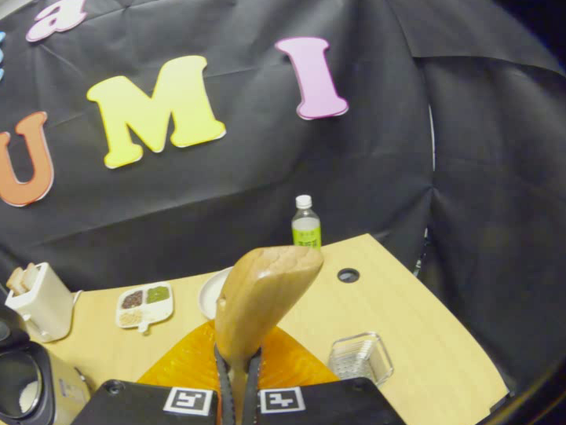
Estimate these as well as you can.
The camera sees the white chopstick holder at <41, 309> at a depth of 32 cm.
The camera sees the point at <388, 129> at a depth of 78 cm.
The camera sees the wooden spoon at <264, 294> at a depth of 8 cm.
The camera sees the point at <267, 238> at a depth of 79 cm.
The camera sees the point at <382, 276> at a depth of 55 cm.
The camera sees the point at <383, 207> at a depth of 89 cm.
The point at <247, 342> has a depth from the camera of 9 cm.
